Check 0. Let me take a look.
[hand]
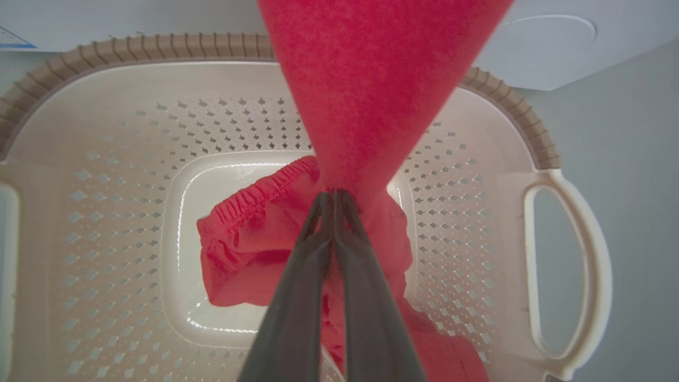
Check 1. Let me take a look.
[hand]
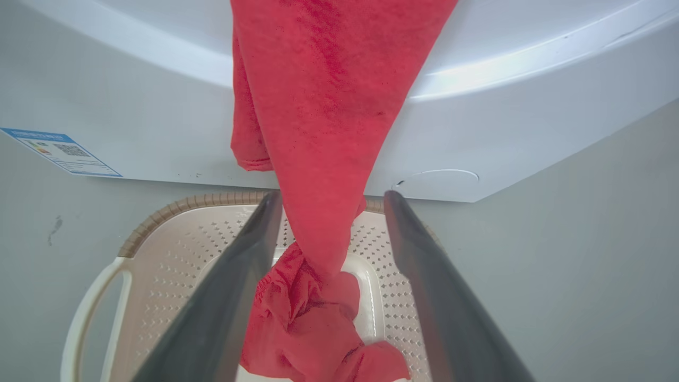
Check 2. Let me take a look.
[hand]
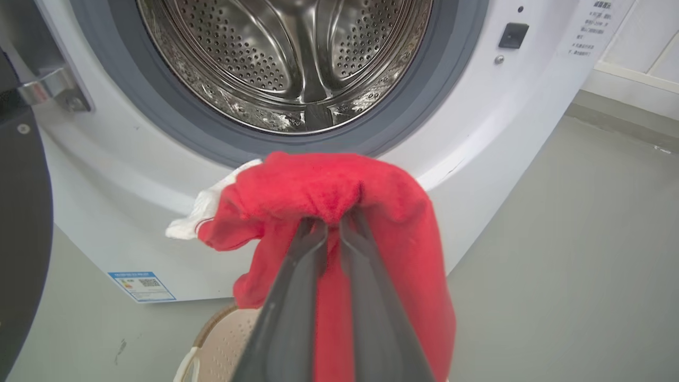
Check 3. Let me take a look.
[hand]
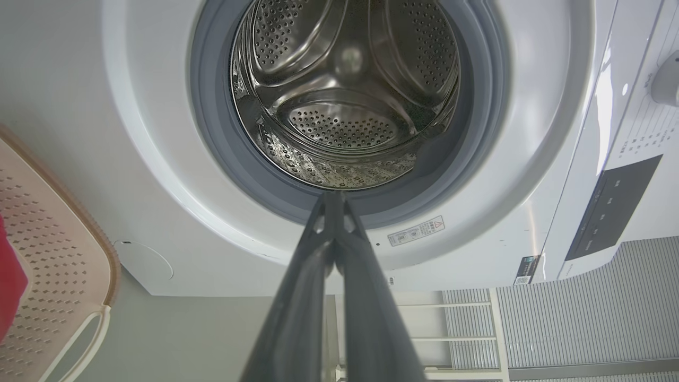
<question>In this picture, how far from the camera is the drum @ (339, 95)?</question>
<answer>Roughly 66.8 cm</answer>
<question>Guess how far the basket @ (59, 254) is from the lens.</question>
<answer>Roughly 34.3 cm</answer>
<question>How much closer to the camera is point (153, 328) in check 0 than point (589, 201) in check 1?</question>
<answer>31.3 cm</answer>
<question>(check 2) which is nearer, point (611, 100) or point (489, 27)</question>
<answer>Point (489, 27)</answer>
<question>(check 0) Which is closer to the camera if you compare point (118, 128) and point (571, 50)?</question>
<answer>Point (118, 128)</answer>
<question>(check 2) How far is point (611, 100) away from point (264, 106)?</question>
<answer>Roughly 173.0 cm</answer>
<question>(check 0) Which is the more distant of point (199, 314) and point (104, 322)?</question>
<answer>Point (199, 314)</answer>
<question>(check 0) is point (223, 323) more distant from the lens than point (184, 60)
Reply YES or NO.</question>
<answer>YES</answer>
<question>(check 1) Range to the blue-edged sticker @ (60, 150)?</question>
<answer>Roughly 29.2 cm</answer>
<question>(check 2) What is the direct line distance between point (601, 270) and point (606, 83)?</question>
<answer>Roughly 130.2 cm</answer>
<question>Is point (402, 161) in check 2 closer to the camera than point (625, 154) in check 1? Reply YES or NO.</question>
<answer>YES</answer>
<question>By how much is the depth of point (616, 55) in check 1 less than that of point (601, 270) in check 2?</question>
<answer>45.8 cm</answer>
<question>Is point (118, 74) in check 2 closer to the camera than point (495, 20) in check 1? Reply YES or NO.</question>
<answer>NO</answer>
